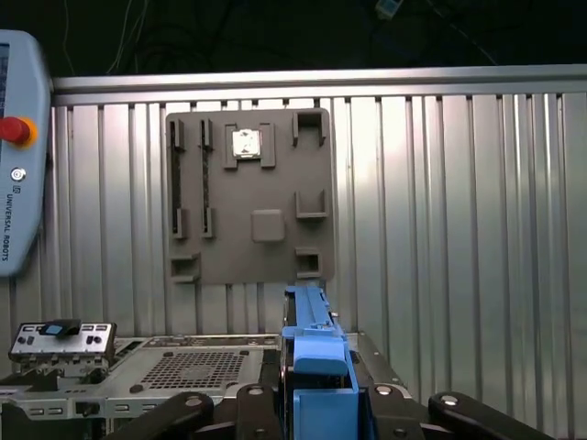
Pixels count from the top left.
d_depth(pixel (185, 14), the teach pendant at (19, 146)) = 0.891 meters.
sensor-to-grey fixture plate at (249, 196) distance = 0.458 meters.
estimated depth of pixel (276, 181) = 0.458 meters.
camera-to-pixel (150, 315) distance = 0.465 meters.
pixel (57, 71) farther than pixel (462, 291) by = 0.852 meters.
